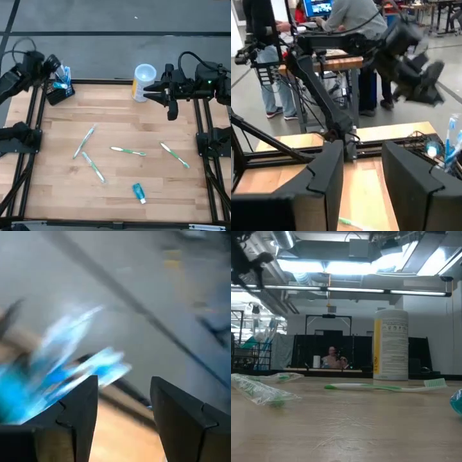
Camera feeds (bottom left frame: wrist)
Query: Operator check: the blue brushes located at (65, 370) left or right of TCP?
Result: Left
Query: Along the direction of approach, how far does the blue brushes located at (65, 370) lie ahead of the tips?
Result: 0.126 m
